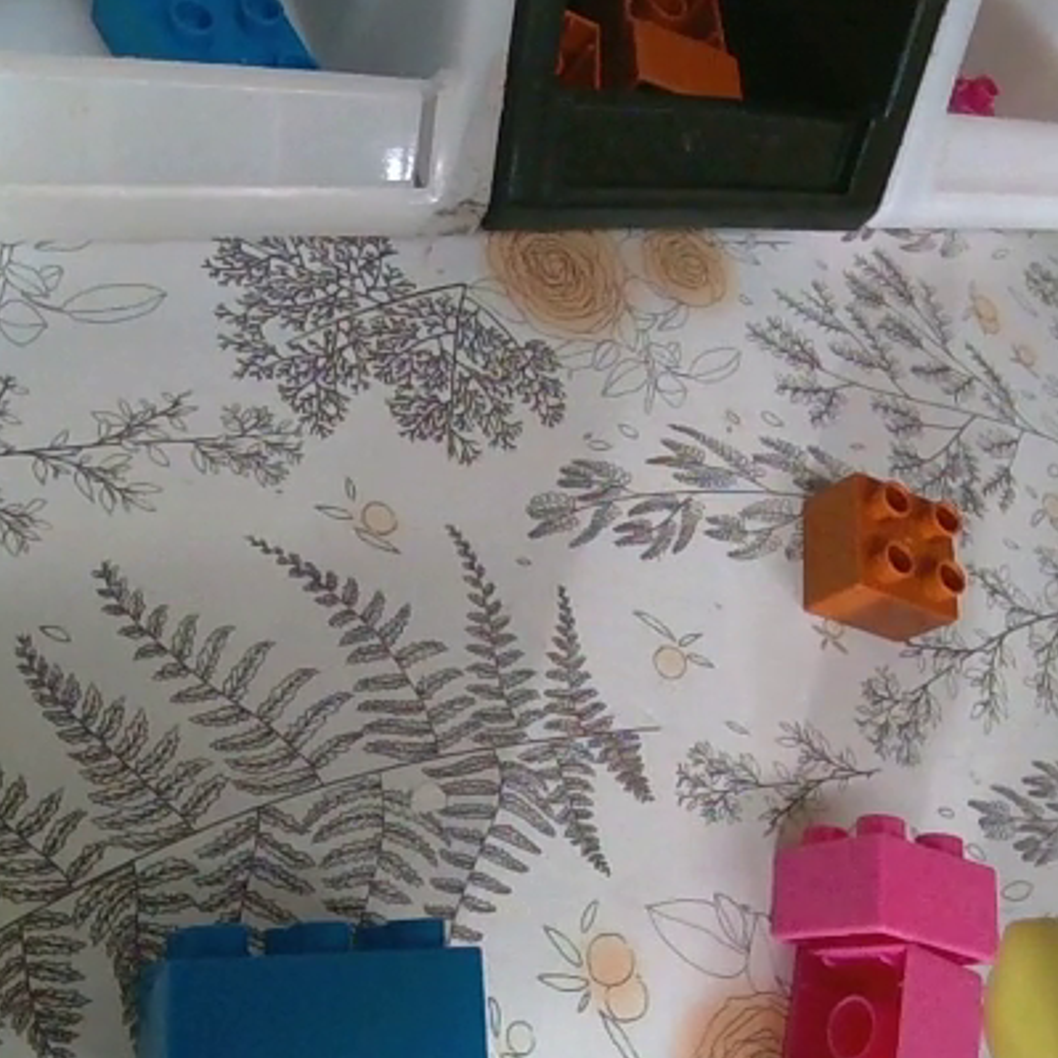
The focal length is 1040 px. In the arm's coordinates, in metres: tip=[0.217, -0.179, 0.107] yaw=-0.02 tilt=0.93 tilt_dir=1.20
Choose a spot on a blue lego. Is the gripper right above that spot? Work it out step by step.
Blue lego: at (346, 1008)
Where the gripper would land: (284, 1006)
Error right in the picture ≈ 0.010 m
Error up in the picture ≈ -0.001 m
Picture right, in the arm's axes = (cos(yaw), sin(yaw)) = (cos(-0.02), sin(-0.02)) = (1.000, -0.020)
Picture up, in the arm's axes = (-sin(yaw), cos(yaw)) = (0.020, 1.000)
Move = error right · picture right + error up · picture up = 0.010 · (1.000, -0.020) + (-0.001) · (0.020, 1.000) = (0.010, -0.001) m
Target = tip + move = (0.217, -0.179) + (0.010, -0.001) = (0.227, -0.180) m
Length of the move = √(0.010² + (-0.001)²) = 0.010 m
Lined up (within 0.02 m)? 0.010 < 0.02, so yes
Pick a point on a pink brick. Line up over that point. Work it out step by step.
Pink brick: at (876, 884)
Where the gripper would land: (284, 1006)
Error right in the picture ≈ 0.117 m
Error up in the picture ≈ 0.022 m
Picture right, in the arm's axes = (cos(yaw), sin(yaw)) = (cos(-0.02), sin(-0.02)) = (1.000, -0.020)
Picture up, in the arm's axes = (-sin(yaw), cos(yaw)) = (0.020, 1.000)
Move = error right · picture right + error up · picture up = 0.117 · (1.000, -0.020) + 0.022 · (0.020, 1.000) = (0.117, 0.020) m
Target = tip + move = (0.217, -0.179) + (0.117, 0.020) = (0.334, -0.159) m
Length of the move = √(0.117² + 0.020²) = 0.119 m
Lined up already (within 0.02 m)? 0.119 ≥ 0.02, so no
